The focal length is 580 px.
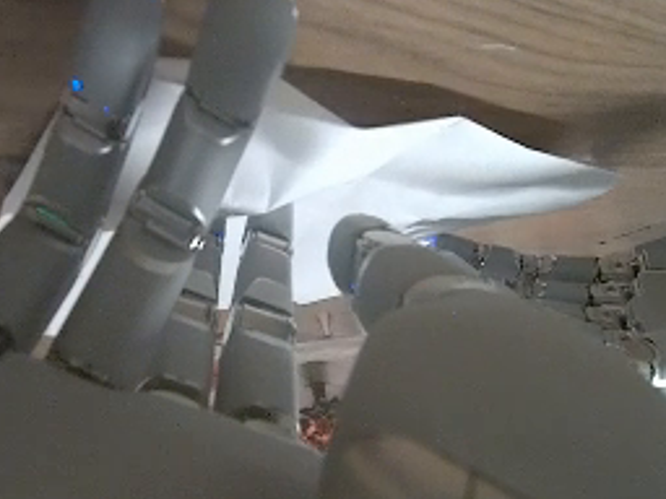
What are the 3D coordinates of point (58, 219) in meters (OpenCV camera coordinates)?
(-0.050, -0.005, 0.098)

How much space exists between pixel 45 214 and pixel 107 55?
0.093 feet

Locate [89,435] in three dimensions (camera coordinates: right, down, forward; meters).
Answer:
(-0.029, 0.020, 0.064)

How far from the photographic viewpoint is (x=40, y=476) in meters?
0.058

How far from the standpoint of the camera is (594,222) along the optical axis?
61.9 cm

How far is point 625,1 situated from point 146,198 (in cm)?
15.9

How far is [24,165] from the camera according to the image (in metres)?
0.170

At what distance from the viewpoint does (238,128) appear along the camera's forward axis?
0.331 feet

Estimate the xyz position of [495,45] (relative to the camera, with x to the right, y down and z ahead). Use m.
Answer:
(0.048, -0.059, 0.191)

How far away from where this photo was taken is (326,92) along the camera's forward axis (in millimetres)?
182

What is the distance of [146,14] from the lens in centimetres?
9.5

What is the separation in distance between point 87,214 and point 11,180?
98 mm

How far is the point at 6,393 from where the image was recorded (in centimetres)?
6.3

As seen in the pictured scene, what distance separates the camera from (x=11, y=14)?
11.1cm

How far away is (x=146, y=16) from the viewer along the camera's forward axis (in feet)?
0.312

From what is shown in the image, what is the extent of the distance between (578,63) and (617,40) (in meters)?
0.014
